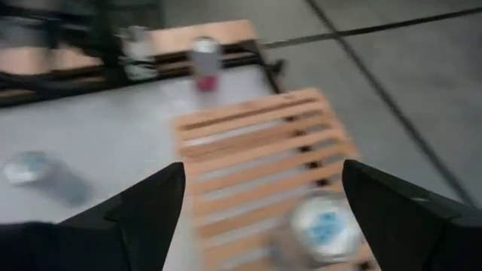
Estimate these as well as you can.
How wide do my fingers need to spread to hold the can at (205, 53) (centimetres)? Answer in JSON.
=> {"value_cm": 6.5}
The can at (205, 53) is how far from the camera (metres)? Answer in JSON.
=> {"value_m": 0.512}
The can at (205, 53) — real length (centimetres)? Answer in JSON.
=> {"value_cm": 12.4}
